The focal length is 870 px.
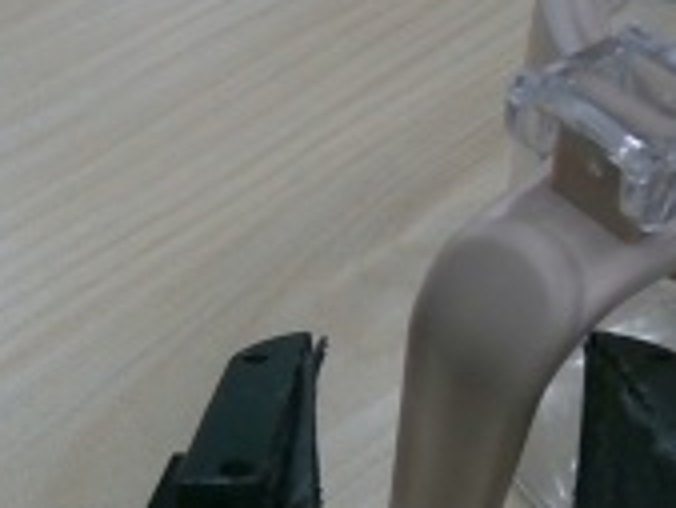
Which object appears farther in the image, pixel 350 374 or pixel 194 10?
pixel 194 10

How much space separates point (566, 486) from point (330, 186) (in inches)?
3.92

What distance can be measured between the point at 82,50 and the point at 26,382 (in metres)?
0.12

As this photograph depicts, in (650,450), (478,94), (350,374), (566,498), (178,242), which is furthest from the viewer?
(478,94)

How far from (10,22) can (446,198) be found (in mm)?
156

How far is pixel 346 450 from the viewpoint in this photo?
0.17 m

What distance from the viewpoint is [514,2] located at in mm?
281

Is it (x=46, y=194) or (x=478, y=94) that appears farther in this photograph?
(x=478, y=94)

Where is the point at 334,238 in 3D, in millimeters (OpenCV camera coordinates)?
(-1, -4, 214)

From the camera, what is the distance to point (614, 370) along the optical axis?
93 millimetres

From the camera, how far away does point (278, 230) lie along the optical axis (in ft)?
0.71

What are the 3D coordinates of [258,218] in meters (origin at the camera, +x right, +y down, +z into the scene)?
(-0.020, -0.009, 0.221)

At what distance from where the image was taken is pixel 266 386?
3.60 inches

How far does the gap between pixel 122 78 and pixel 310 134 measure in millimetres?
62

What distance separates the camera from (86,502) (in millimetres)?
169

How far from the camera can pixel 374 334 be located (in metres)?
0.19

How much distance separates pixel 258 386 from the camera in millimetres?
92
